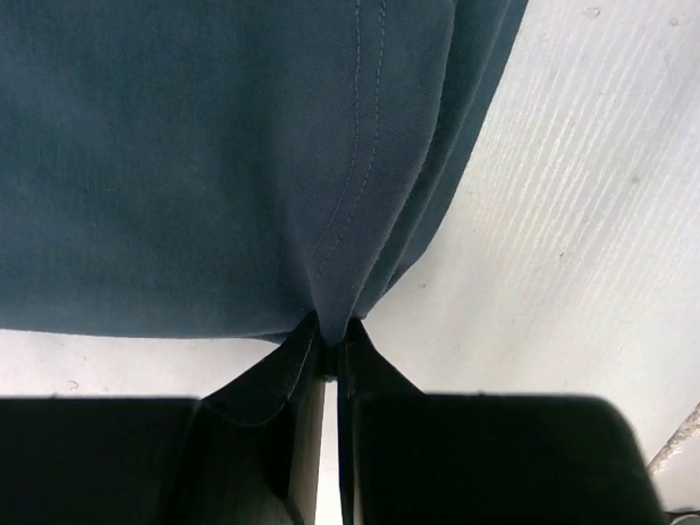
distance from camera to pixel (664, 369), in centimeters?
Estimated at 20.9 centimeters.
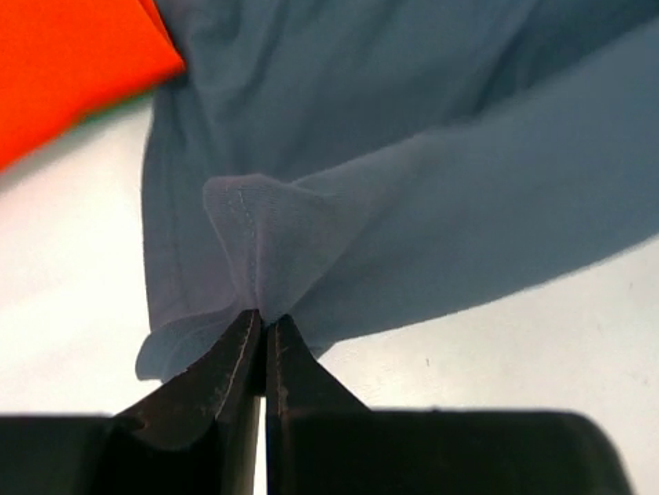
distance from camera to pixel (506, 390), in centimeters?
Estimated at 41.4 centimeters.
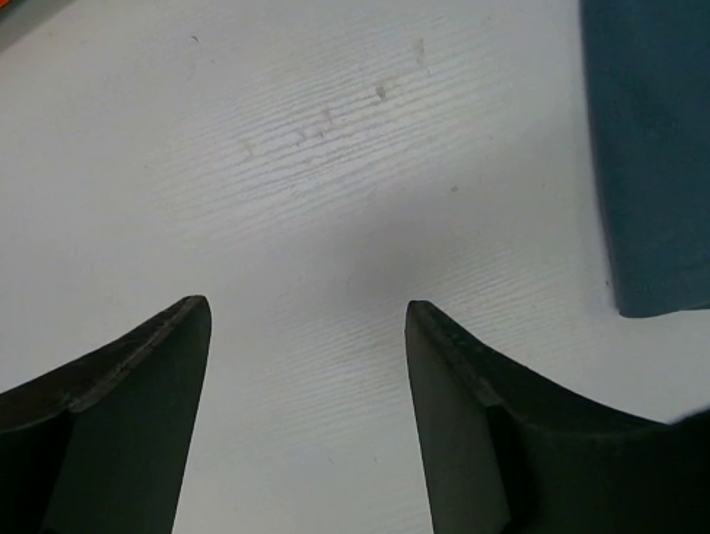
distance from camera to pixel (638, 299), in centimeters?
Estimated at 29.4 centimeters.
